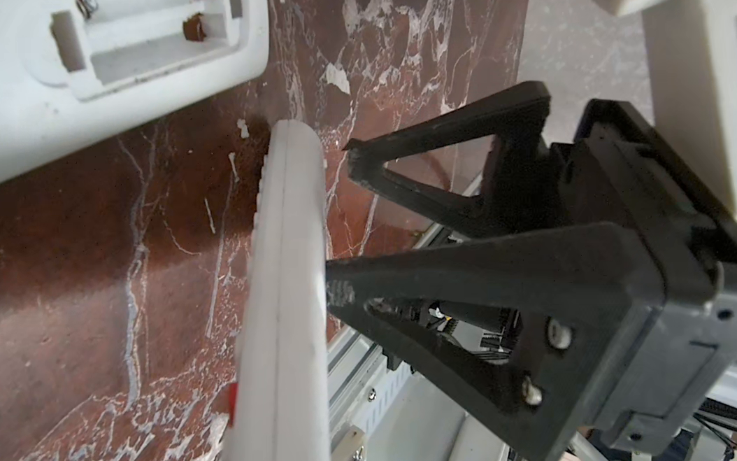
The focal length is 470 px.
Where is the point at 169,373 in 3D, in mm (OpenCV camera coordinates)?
(-79, 53, 175)

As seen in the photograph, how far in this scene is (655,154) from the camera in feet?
0.545

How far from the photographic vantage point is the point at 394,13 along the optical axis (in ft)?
0.913

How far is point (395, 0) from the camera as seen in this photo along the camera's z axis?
27.7 centimetres

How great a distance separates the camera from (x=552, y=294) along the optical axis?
0.121 metres

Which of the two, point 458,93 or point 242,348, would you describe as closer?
point 242,348

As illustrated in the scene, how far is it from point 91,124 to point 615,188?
13.9 cm

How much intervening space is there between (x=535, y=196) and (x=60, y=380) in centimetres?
18.9

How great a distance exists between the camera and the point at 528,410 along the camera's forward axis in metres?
0.142

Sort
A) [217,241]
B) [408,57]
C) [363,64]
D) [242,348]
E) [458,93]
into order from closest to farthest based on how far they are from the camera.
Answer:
[242,348], [217,241], [363,64], [408,57], [458,93]

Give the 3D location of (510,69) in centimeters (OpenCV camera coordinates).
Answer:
(14.7, -16.4, 55.2)

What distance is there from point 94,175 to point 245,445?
9.6 cm

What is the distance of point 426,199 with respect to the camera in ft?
0.702

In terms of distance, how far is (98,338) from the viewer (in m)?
0.142

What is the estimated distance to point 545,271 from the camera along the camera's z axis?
12.2 centimetres

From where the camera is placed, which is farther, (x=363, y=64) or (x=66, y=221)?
(x=363, y=64)

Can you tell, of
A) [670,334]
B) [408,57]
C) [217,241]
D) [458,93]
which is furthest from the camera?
[458,93]

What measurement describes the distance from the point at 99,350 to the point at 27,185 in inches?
2.29

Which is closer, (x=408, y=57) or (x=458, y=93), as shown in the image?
(x=408, y=57)

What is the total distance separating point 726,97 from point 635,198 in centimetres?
2.8

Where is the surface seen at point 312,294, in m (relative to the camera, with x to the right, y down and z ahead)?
(-0.013, 0.013, 0.104)

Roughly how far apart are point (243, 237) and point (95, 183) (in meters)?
0.076

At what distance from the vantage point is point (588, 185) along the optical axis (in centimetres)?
15.9
